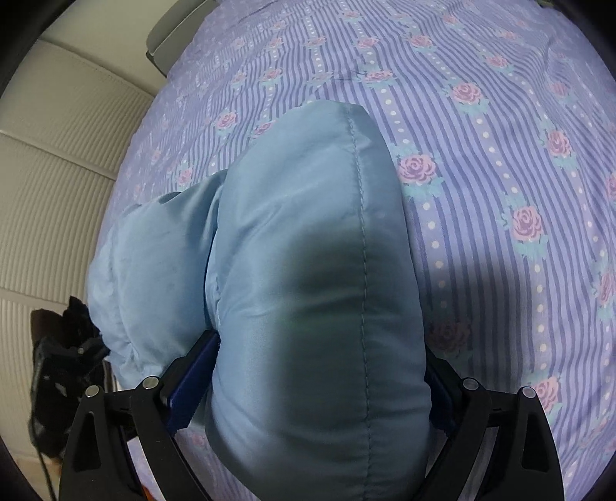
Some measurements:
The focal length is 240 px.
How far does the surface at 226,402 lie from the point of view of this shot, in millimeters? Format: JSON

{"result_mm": 71}

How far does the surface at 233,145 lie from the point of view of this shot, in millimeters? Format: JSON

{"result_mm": 165}

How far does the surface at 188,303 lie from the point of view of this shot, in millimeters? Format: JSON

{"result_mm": 100}

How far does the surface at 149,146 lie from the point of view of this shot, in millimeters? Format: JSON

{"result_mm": 350}

